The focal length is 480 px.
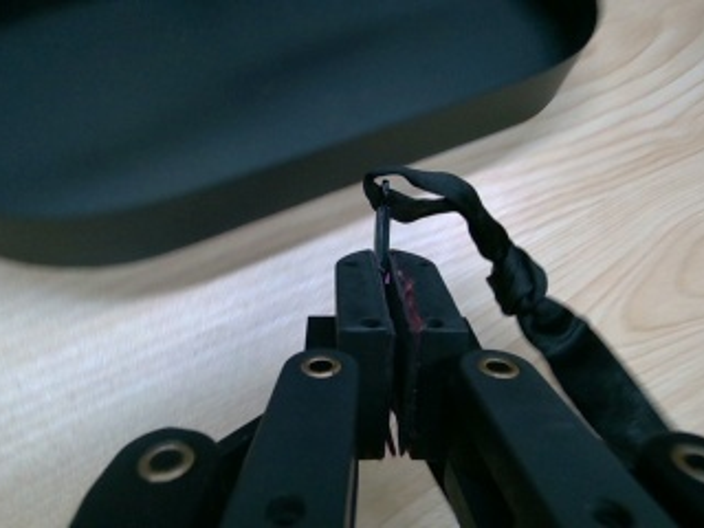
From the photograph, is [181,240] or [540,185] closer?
[181,240]

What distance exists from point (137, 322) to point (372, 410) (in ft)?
0.311

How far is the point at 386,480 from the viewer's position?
0.132m

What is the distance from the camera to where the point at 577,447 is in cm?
5.6

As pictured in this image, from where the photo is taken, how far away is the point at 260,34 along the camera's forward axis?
21.4 cm

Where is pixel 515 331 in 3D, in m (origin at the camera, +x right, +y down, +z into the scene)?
(0.054, 0.022, 0.161)

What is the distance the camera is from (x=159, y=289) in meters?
0.150

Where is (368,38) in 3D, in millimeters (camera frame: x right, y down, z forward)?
(7, -105, 222)

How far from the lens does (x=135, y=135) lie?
0.176 metres

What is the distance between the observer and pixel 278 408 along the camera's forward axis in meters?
0.063

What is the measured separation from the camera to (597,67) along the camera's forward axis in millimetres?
238

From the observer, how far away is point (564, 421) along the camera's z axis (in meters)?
0.061

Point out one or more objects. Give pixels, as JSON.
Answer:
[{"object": "black strap", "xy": [485, 225]}]

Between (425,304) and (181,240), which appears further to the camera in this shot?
(181,240)

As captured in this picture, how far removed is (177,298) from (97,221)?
0.034 m

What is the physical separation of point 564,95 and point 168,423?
0.215 metres
